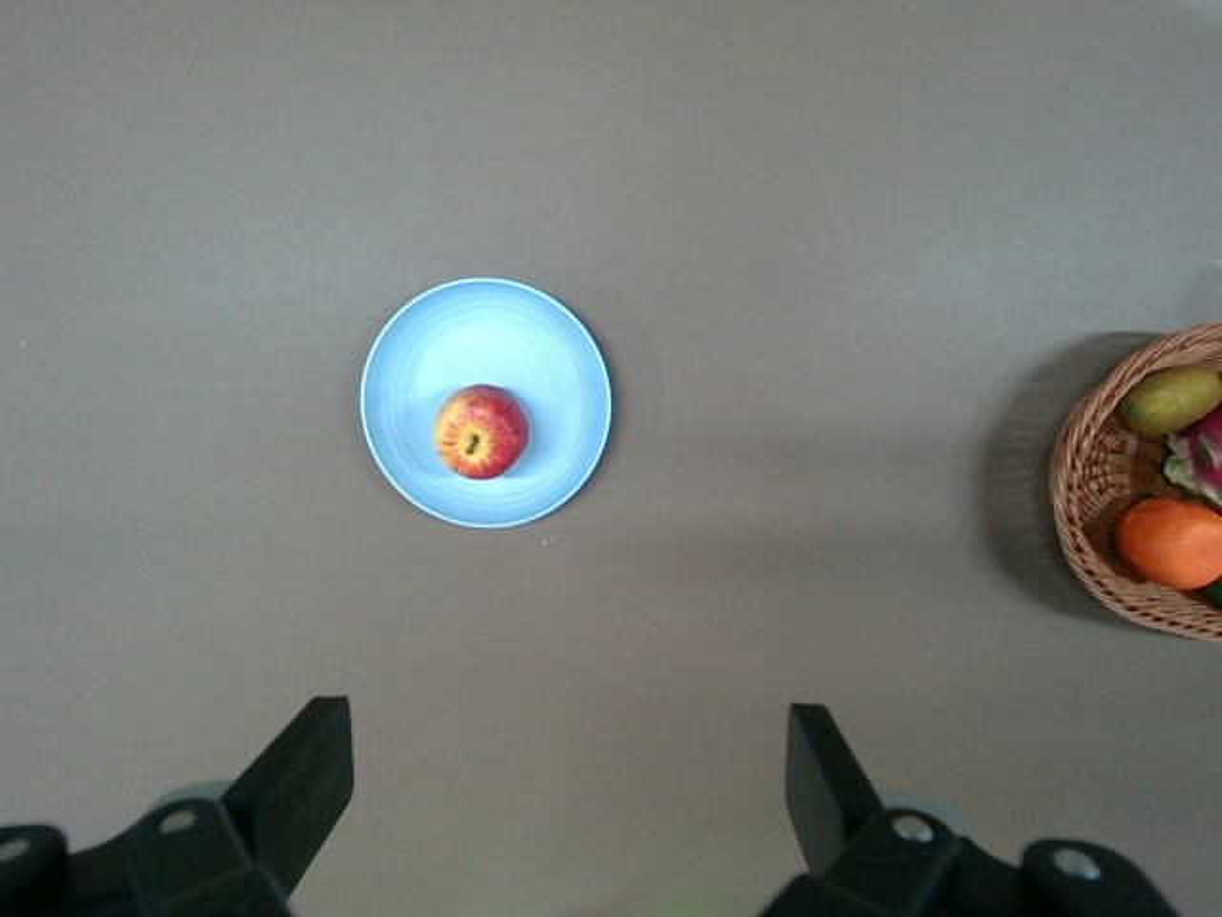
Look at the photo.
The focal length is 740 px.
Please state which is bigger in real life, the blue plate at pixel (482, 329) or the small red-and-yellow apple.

The blue plate.

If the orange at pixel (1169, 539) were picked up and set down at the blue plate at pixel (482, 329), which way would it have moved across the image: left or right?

Left.

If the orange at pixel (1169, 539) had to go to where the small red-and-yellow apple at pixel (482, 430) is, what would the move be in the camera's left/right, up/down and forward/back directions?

526 millimetres left; 83 millimetres up; 8 millimetres back.

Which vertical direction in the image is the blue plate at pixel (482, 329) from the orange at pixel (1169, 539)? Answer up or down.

Up.

